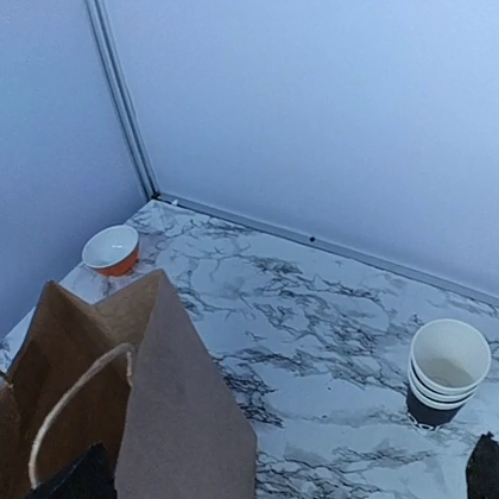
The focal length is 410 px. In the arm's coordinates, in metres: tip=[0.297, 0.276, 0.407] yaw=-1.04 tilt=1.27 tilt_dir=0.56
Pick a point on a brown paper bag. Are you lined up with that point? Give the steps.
Brown paper bag: at (176, 435)
Spot straight below the gripper: below the picture
Error right in the picture ≈ -0.089 m
Error up in the picture ≈ 0.072 m
Picture right, in the arm's axes = (cos(yaw), sin(yaw)) = (cos(-1.04), sin(-1.04)) = (0.506, -0.862)
Picture up, in the arm's axes = (-sin(yaw), cos(yaw)) = (0.862, 0.506)
Move = error right × picture right + error up × picture up = -0.089 × (0.506, -0.862) + 0.072 × (0.862, 0.506) = (0.017, 0.113) m
Goal = tip + move = (0.297, 0.276) + (0.017, 0.113) = (0.314, 0.389) m
Length of the move = √(0.017² + 0.113²) = 0.114 m
Lined up (within 0.02 m)? 0.114 ≥ 0.02, so no
